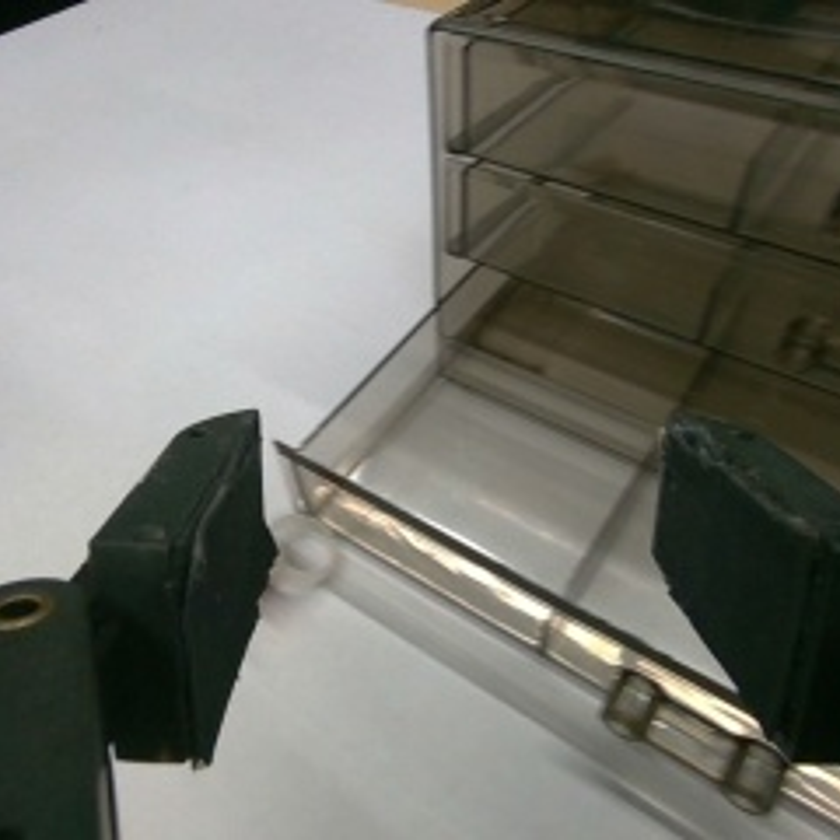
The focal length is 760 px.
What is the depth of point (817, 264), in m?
0.164
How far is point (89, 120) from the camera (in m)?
0.397
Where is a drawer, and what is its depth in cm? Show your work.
Position in the image: (537, 229)
Edge pixels: (445, 201), (711, 289)
Apparent size = √((711 − 445)² + (289 − 201)²) = 280 px
Actual size ≈ 7.6 cm
Depth = focal length × actual size ÷ apparent size = 760 × 7.6 ÷ 280 = 20.6 cm
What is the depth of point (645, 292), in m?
0.196
